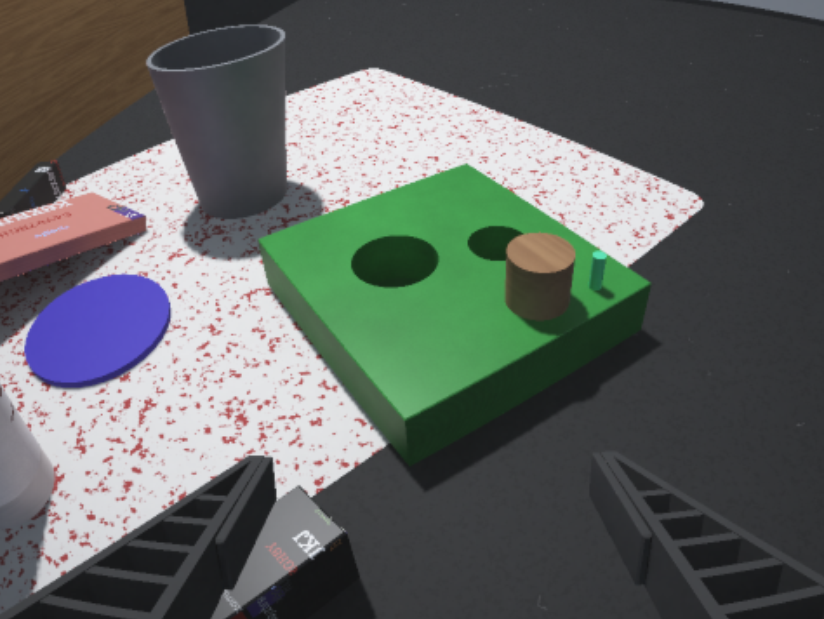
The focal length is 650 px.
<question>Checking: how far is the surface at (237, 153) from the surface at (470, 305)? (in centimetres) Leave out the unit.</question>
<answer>17.9</answer>
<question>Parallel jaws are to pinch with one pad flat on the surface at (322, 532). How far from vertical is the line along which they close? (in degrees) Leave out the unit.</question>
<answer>1</answer>
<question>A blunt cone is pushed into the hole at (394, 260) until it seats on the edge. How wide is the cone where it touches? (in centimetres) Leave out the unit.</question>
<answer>4.2</answer>
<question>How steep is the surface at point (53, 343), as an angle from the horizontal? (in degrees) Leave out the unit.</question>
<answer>0</answer>
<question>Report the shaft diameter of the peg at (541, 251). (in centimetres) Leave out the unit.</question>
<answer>2.9</answer>
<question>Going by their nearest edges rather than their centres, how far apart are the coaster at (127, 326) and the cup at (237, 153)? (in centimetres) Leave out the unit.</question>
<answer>7.0</answer>
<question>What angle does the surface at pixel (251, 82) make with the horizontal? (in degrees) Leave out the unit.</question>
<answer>83</answer>
